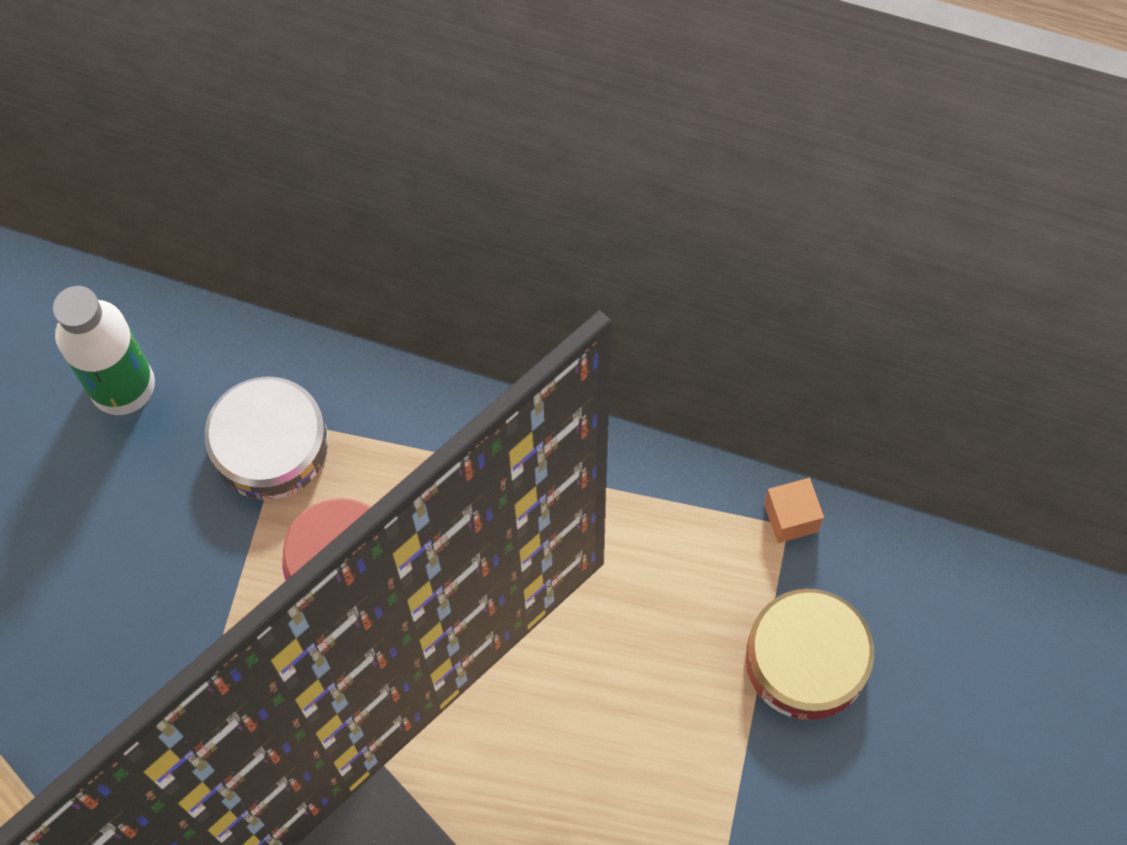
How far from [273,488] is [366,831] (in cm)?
24.9

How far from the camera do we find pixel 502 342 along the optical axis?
1908mm

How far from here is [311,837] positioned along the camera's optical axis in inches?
47.30

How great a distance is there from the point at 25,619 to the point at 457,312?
70.8 cm

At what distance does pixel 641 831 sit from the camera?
121.0 centimetres

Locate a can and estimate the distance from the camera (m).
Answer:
(267, 437), 1.285 m

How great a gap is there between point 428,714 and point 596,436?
0.254 meters

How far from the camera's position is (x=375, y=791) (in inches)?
47.75

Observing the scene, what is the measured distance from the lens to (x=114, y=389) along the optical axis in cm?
129.0

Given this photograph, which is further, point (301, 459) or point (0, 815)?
point (301, 459)

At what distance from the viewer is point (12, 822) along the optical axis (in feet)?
2.445

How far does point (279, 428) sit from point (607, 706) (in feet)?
0.996

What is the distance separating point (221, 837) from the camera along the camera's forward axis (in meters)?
0.962

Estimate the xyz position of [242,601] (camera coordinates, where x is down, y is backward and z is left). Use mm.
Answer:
(126, -1275, 226)

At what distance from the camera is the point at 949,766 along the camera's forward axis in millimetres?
1225

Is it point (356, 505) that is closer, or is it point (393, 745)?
point (393, 745)

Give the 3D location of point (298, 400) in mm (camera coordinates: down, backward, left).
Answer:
(-16, -1296, 190)

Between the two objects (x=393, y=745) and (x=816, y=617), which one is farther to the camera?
(x=816, y=617)
